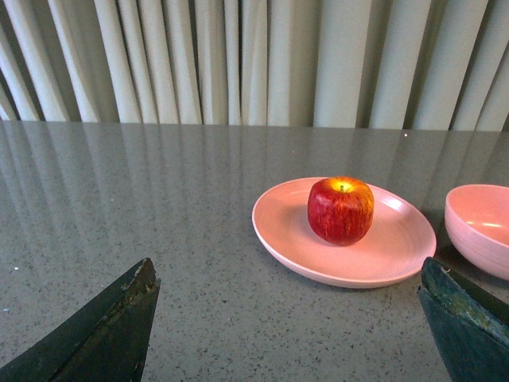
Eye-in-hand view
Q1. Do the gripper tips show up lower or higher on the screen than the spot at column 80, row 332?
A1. Higher

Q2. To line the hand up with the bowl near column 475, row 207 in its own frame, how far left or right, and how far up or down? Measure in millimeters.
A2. Right 250 mm; down 126 mm

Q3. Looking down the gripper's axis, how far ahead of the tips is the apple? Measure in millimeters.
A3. Around 190 mm

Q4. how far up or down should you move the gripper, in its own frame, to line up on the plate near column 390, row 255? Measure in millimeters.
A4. Down 152 mm

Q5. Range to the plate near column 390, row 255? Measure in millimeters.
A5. Around 334 mm

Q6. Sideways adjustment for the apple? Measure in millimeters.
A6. Right 78 mm

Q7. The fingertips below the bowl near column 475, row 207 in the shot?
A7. Yes

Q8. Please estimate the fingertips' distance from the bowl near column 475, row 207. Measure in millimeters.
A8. Around 365 mm

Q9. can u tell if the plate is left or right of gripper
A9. Right

